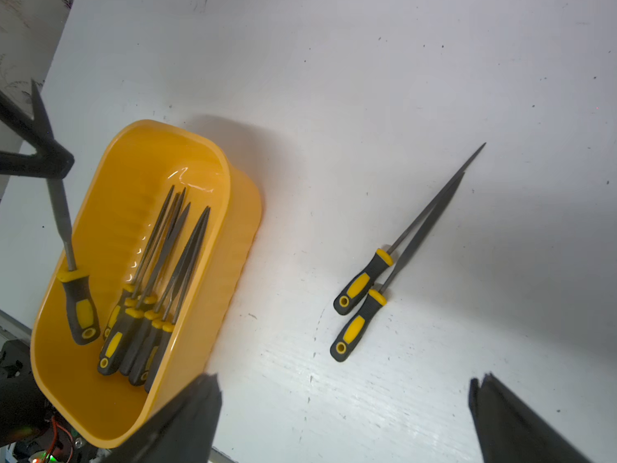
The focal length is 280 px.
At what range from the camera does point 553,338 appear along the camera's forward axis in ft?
0.57

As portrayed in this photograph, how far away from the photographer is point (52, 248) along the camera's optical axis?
16.36 inches

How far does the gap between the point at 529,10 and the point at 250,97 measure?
0.904 ft

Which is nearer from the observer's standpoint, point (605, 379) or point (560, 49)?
point (605, 379)

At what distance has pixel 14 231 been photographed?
0.46 metres

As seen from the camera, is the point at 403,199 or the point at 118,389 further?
the point at 118,389

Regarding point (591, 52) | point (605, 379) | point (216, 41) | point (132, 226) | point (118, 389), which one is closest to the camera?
point (605, 379)

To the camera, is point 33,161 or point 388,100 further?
point 388,100

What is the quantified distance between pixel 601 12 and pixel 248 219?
330 mm

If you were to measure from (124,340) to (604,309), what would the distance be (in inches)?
16.11

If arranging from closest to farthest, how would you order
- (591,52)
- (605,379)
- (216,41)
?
(605,379), (591,52), (216,41)

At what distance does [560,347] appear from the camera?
17.2 centimetres

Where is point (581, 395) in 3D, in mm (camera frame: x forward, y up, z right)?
(164, -101, 181)

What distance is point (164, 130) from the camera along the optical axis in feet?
0.95

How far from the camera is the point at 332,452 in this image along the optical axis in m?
0.22

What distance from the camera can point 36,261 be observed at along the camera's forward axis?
42.5 centimetres

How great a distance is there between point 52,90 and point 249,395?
54.4 cm

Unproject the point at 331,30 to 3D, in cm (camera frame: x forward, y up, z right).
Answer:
(29.5, 19.9, 2.6)

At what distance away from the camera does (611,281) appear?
0.17 meters

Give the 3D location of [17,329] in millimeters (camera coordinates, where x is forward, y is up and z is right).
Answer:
(414, -121, -384)

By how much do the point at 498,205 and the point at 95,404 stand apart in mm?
382

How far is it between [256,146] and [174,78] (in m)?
0.17

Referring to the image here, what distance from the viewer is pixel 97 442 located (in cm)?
23.5
